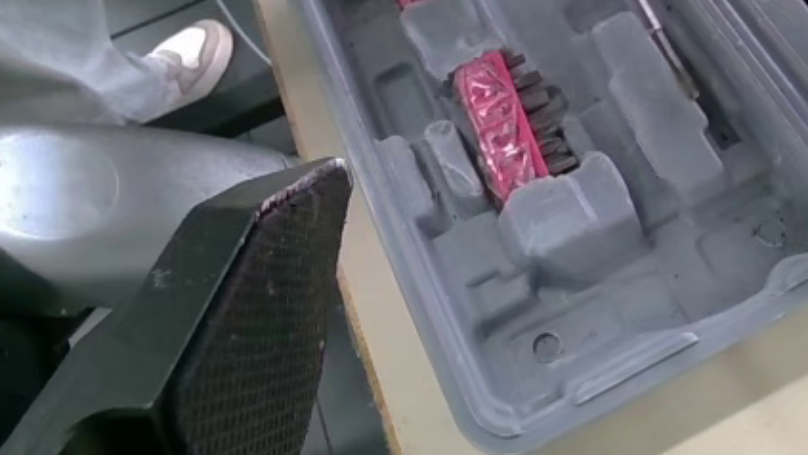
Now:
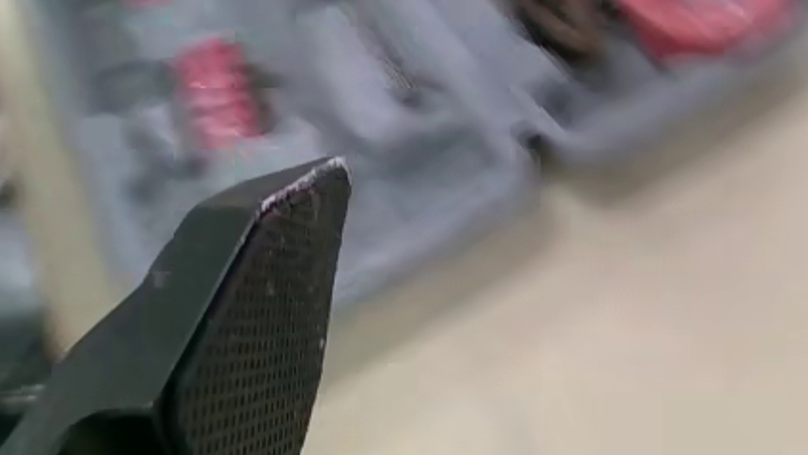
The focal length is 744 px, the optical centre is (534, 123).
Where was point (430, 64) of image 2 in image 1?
[745, 94]
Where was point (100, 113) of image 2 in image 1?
[387, 137]
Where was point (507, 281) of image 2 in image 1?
out of view
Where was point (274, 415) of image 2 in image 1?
on the gripper
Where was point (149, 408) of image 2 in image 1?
on the gripper
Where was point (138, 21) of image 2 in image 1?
[408, 20]
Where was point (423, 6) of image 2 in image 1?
[731, 21]
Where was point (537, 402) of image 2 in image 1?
out of view
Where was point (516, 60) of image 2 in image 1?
out of view
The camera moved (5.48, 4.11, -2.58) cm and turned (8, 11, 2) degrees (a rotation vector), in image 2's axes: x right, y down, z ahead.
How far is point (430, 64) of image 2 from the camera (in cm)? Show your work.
In image 1: (745, 94)
Lens distortion: small
Corrected for the turn = (745, 94) rotated by (-8, -11, -2) degrees = (598, 193)
Parallax in x = 598 - 430 = 168 px
Pixels from centre = 598 - 534 = 64 px
Depth = (focal length * move right - pixels from centre * move ahead) / parallax = (744 * 5.48 - 64 * (-2.58)) / 168 = (4077.12 - (-165.12)) / 168 = 4242.24 / 168 = 25.3 cm
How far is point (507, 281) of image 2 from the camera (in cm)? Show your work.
In image 1: out of view, so can't triangulate
Depth by eye: about 22.2 cm
